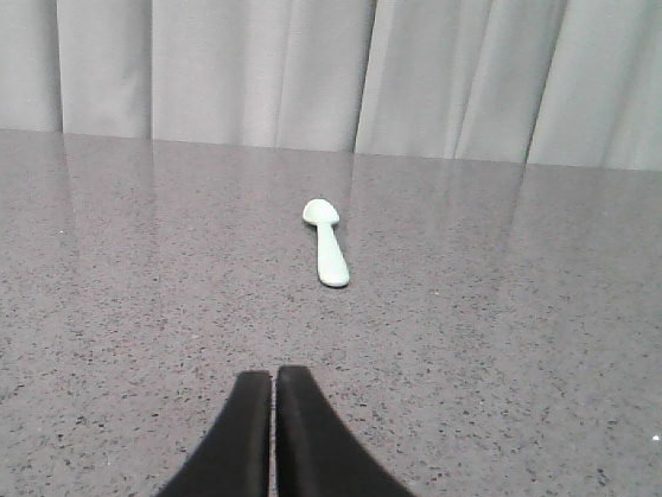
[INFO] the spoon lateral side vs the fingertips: right
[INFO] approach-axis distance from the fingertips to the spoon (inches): 15.8
